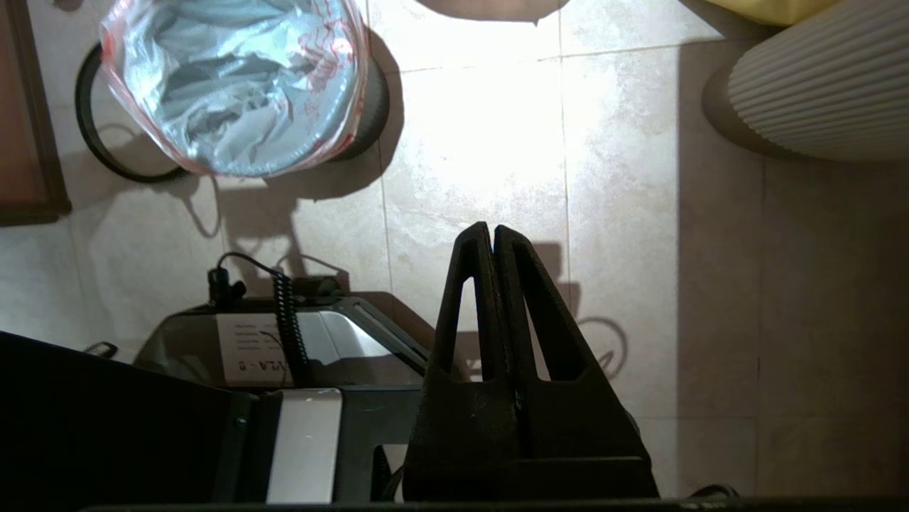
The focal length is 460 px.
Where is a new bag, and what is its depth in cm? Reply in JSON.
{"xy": [234, 85], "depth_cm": 59.4}
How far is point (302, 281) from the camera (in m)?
0.734
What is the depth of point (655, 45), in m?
0.700
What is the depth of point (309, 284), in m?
0.724
